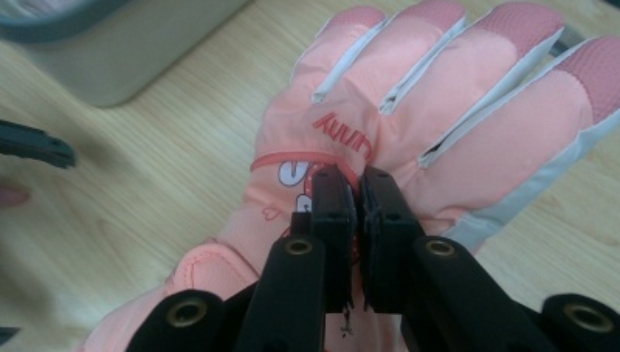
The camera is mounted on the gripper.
Of the spot at pixel (92, 234) and the padded pink ski glove located at (420, 126), the camera is closer to the padded pink ski glove located at (420, 126).
The camera sees the spot at pixel (504, 82) at a depth of 4 inches.
The photo places the spot at pixel (329, 179) at a depth of 4 inches.
The camera's distance to the spot at pixel (343, 171) comes out to 4 inches.
The spot at pixel (583, 250) has a depth from the camera of 9 inches.
Of the pair the spot at pixel (79, 50) and the spot at pixel (495, 55), the one farther out is the spot at pixel (79, 50).
